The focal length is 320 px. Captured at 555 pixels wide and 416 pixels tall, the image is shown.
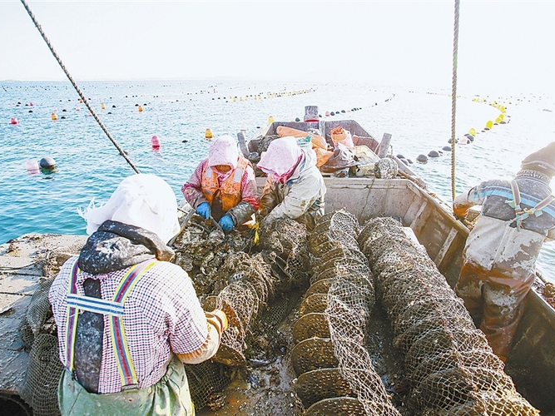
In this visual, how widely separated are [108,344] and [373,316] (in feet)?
8.86

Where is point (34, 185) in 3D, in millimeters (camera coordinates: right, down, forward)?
(-10331, -973, 13545)

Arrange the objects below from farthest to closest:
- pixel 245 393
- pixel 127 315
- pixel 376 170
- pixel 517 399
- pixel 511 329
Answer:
pixel 376 170 > pixel 511 329 > pixel 245 393 > pixel 517 399 > pixel 127 315

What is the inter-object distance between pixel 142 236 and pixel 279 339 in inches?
83.7

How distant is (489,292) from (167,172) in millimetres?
14719

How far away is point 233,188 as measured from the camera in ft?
15.2

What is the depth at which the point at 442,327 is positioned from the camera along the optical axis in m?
2.58

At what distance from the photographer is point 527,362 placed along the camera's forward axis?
3463 millimetres

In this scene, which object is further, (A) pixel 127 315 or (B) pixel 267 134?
(B) pixel 267 134

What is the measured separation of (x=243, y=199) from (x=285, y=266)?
53.8 inches

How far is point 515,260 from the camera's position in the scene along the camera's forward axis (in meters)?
3.35

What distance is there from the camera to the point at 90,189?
43.9 feet

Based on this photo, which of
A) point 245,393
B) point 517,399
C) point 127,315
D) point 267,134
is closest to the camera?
point 127,315

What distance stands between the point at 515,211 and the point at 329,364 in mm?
2514

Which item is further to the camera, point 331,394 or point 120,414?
point 331,394

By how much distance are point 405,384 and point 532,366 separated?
1.82 m

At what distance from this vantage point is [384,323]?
3.39m

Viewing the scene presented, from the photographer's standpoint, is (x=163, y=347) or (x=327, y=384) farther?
(x=327, y=384)

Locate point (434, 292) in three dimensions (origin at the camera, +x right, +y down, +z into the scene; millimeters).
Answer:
(1457, 783, 2947)

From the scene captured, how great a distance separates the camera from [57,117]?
104ft

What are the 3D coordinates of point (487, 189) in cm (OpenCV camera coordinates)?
(232, -21, 352)

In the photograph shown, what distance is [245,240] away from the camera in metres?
4.23

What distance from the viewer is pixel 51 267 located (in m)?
4.21
